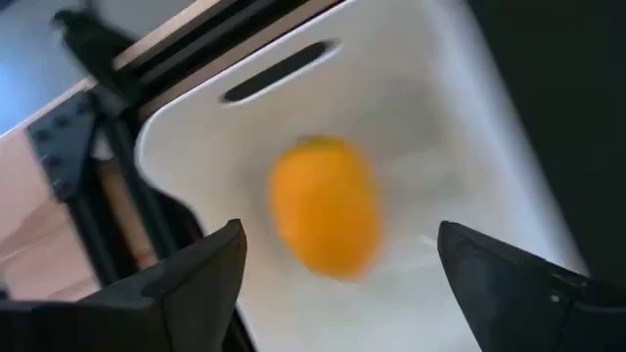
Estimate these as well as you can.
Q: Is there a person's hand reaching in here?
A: No, no hand is visible
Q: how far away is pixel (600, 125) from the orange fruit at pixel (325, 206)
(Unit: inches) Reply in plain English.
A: Pixel (600, 125) lies at a distance from the orange fruit at pixel (325, 206) of about 6.0 inches.
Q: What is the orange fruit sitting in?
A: A white bin
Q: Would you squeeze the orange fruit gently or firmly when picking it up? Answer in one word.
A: Gently
